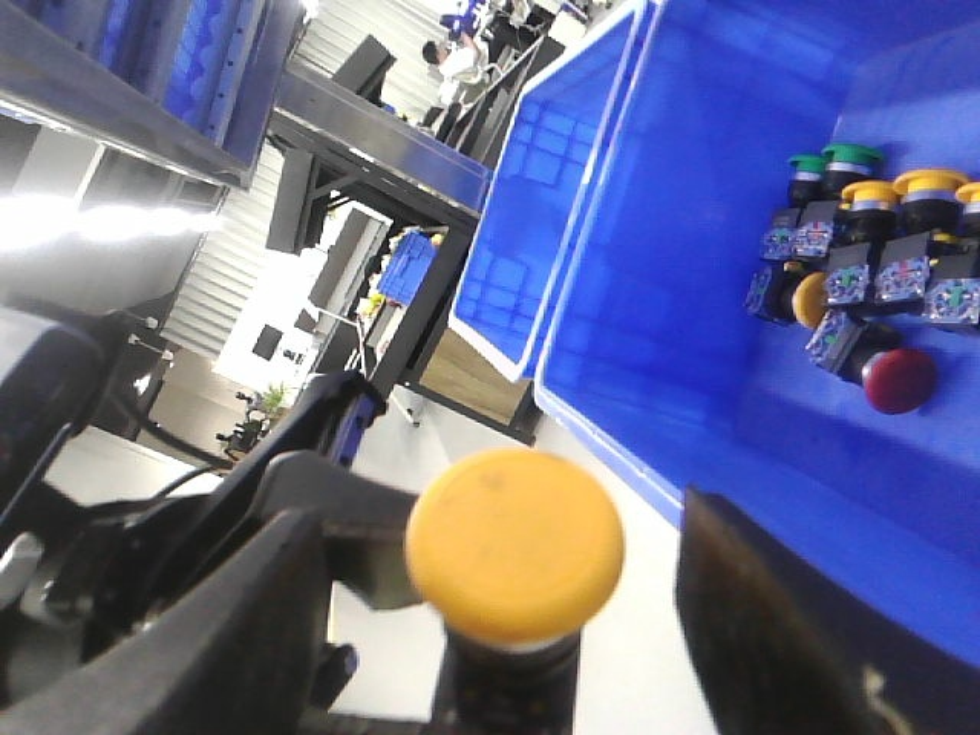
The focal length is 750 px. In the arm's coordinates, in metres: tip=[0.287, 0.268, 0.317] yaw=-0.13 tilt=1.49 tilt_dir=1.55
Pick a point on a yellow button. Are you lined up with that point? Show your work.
Yellow button: pixel (515, 535)
Where the gripper would land, going straight down: (575, 591)
Gap right in the image ≈ -0.004 m
Gap up in the image ≈ 0.012 m
Image right, in the arm's axes = (cos(yaw), sin(yaw)) = (cos(-0.13), sin(-0.13)) = (0.992, -0.130)
Image up, in the arm's axes = (-sin(yaw), cos(yaw)) = (0.130, 0.992)
Move = gap right × image right + gap up × image up = -0.004 × (0.992, -0.130) + 0.012 × (0.130, 0.992) = (-0.002, 0.012) m
New position = tip + move = (0.287, 0.268) + (-0.002, 0.012) = (0.285, 0.280) m
Distance to move = √((-0.002)² + 0.012²) = 0.012 m
Lined up (within 0.02 m)? 0.012 < 0.02, so yes
